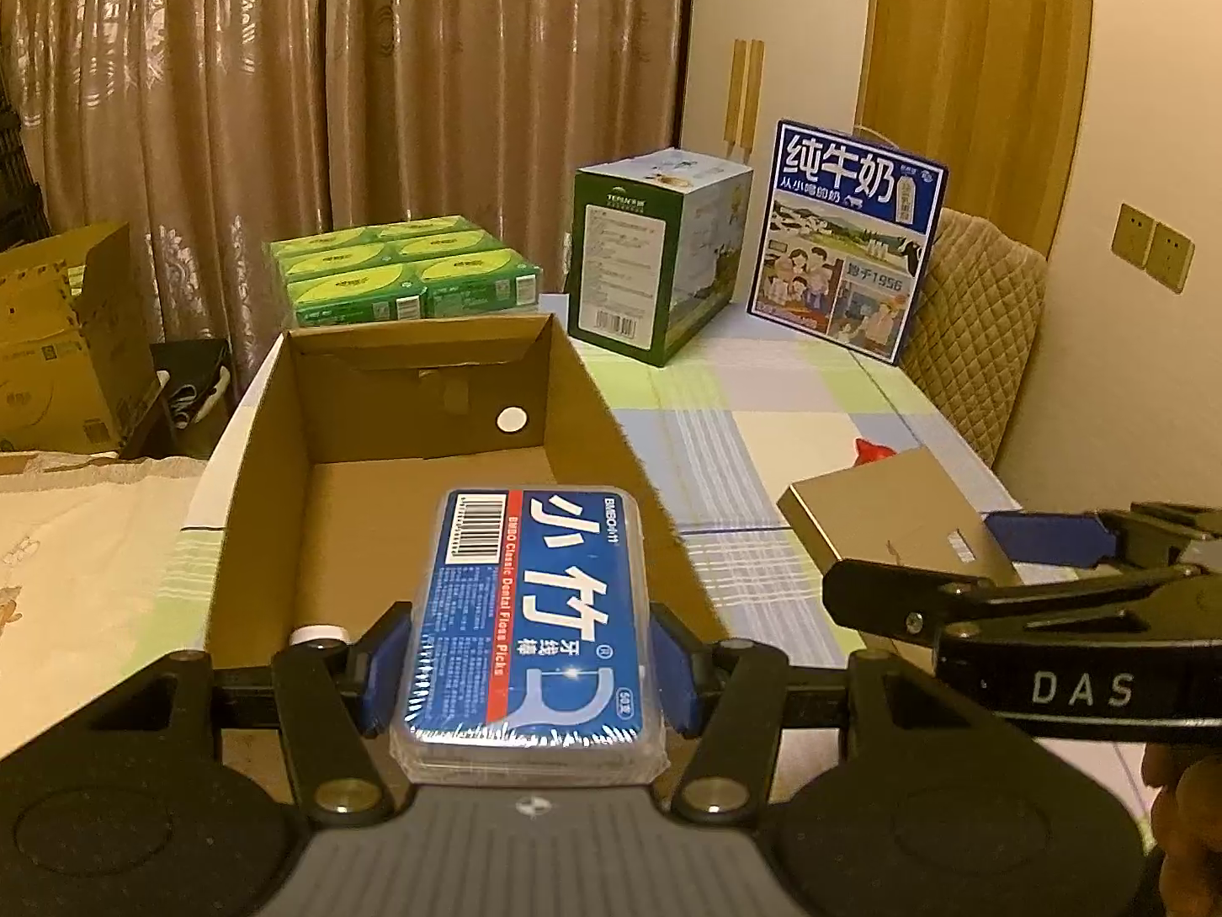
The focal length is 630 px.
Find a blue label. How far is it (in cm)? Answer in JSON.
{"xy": [536, 626], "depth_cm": 13.2}
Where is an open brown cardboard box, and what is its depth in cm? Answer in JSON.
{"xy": [254, 466], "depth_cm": 33.7}
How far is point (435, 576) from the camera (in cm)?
14.3
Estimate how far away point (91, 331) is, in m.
0.91
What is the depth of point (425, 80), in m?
1.33
